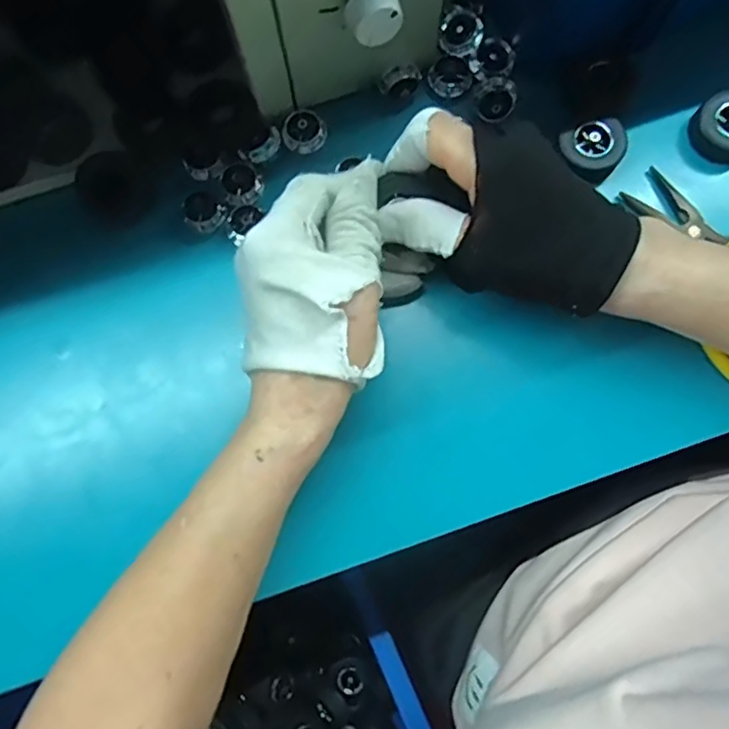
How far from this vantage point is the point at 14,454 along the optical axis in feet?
1.517

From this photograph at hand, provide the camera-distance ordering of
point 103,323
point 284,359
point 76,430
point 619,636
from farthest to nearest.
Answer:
point 76,430, point 103,323, point 619,636, point 284,359

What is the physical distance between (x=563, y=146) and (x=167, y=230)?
0.227m

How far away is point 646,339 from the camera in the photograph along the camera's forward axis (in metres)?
0.334

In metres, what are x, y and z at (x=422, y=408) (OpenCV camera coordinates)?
(0.032, 0.025, 0.344)

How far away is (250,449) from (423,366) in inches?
4.82

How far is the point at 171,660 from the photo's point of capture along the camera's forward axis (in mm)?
249

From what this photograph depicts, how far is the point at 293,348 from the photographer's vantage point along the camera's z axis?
0.261 m

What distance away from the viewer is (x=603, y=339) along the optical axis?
338mm

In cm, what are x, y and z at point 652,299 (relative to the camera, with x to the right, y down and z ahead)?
(13.2, -3.0, 28.1)

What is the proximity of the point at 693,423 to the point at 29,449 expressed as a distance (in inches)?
17.77

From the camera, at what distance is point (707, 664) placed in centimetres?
26.8

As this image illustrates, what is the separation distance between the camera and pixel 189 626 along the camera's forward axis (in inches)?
9.96

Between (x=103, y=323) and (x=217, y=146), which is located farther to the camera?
(x=103, y=323)

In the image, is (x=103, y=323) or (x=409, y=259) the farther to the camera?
(x=103, y=323)

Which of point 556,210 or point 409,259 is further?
point 409,259

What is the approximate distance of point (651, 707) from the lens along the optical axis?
0.238m

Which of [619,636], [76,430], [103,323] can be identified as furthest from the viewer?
[76,430]

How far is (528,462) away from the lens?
0.332 meters

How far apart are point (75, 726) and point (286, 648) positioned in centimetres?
28.8

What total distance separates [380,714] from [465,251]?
430 mm

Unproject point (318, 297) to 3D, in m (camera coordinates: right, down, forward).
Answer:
(-0.019, -0.027, 0.251)
